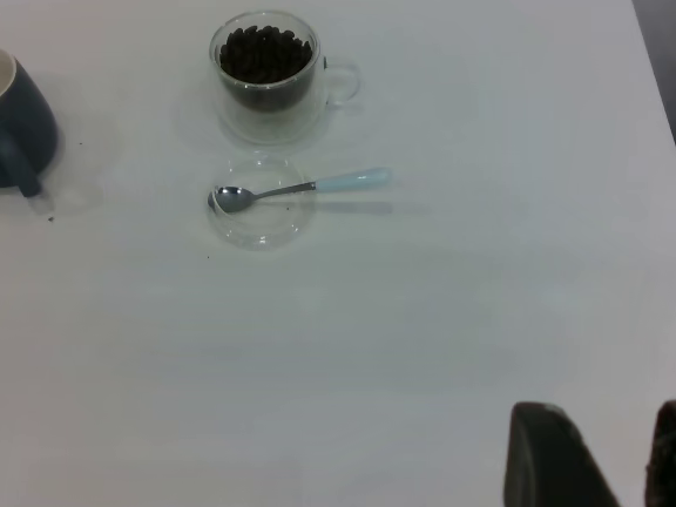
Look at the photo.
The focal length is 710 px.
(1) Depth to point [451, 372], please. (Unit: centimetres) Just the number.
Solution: 49.1
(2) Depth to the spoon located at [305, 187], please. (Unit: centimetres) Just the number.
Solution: 57.3
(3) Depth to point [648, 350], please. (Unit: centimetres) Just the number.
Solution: 49.9
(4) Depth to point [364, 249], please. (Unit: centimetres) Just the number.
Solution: 54.3
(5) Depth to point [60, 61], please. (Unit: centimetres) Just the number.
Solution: 64.4
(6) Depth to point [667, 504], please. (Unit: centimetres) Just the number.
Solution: 12.3
